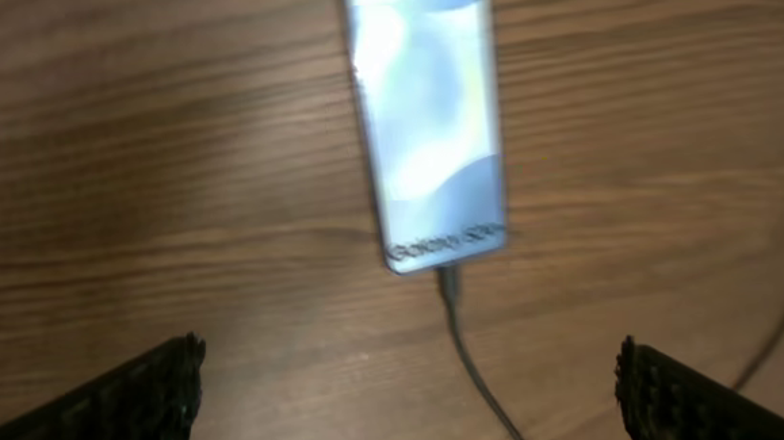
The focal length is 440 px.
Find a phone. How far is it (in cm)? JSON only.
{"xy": [421, 57], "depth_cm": 22.5}
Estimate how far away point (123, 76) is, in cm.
18.8
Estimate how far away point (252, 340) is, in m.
0.229
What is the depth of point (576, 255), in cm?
29.8
